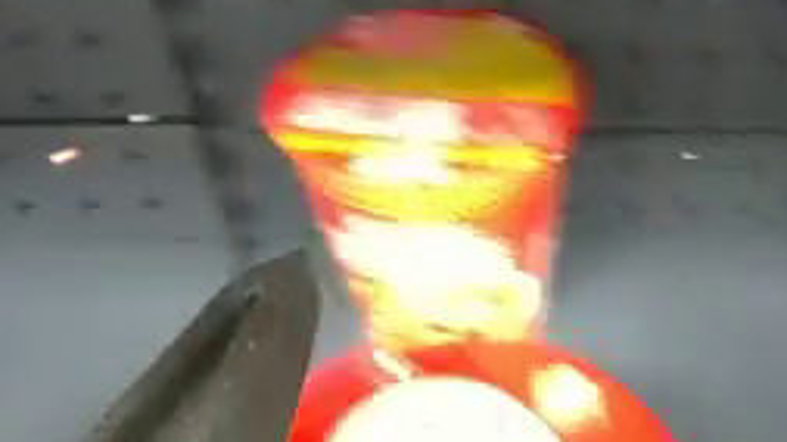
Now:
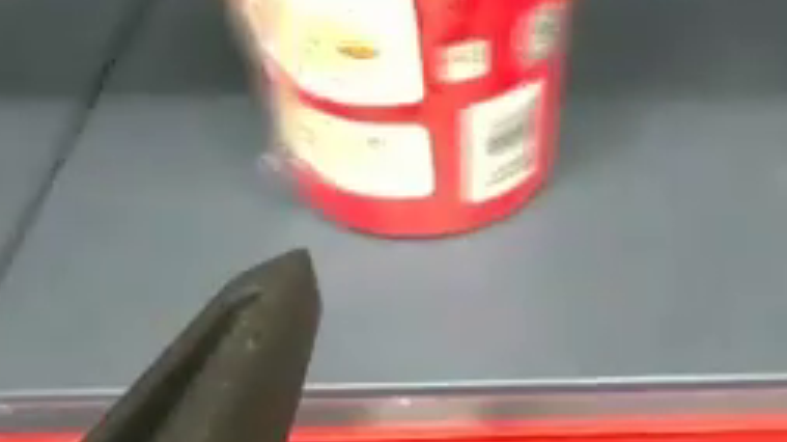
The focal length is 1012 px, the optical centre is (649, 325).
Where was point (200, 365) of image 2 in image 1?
on the gripper
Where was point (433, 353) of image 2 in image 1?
out of view
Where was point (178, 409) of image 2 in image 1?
on the gripper
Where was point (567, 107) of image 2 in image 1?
out of view
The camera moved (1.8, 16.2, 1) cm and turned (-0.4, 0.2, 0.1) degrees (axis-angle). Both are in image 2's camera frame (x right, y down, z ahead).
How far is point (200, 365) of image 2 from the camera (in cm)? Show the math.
Same point in image 1: it moves with the camera, so can't triangulate
Estimated depth ~ 10.1 cm
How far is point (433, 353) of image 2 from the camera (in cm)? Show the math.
Same point in image 1: out of view, so can't triangulate
Estimated depth ~ 22.6 cm
